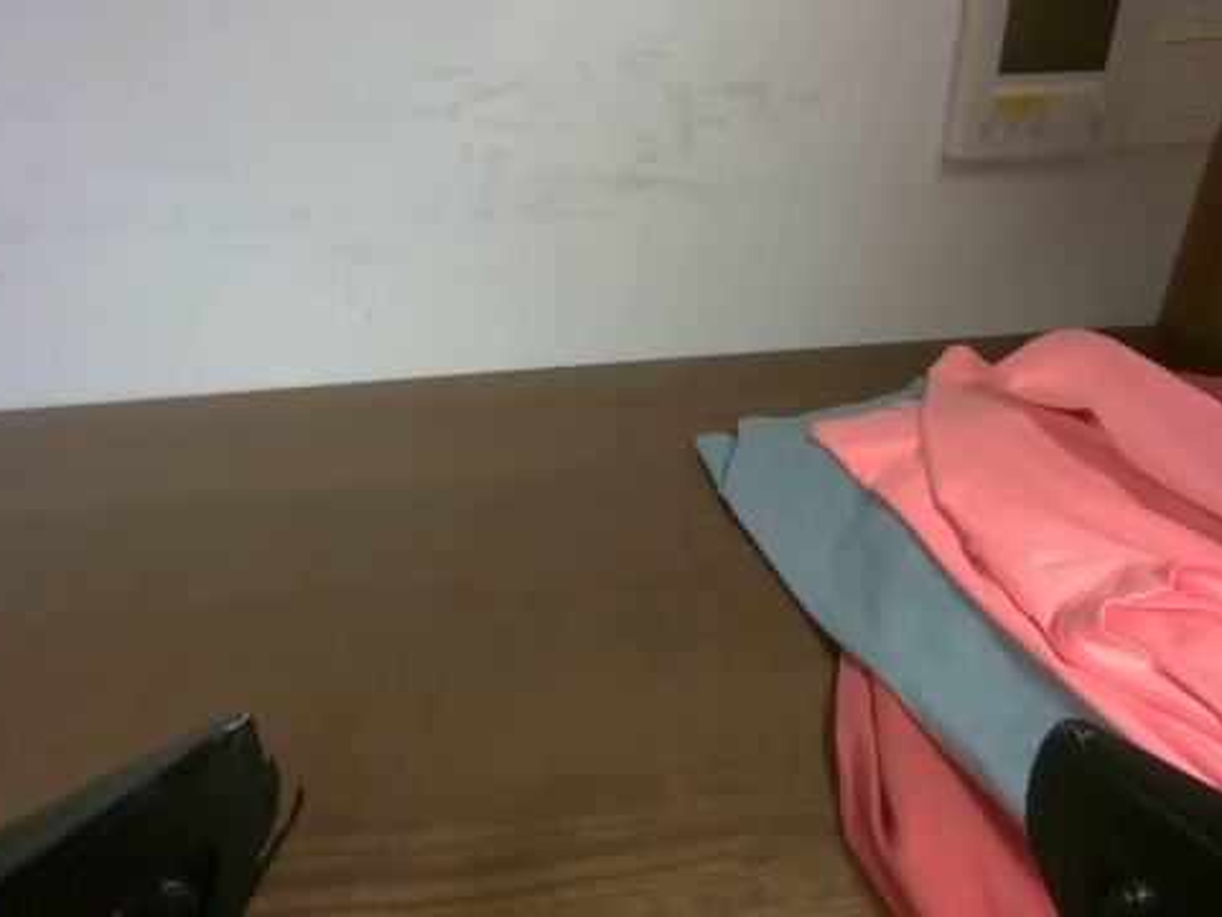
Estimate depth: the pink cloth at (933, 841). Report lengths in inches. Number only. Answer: 10.0
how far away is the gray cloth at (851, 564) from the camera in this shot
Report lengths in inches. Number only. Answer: 15.4
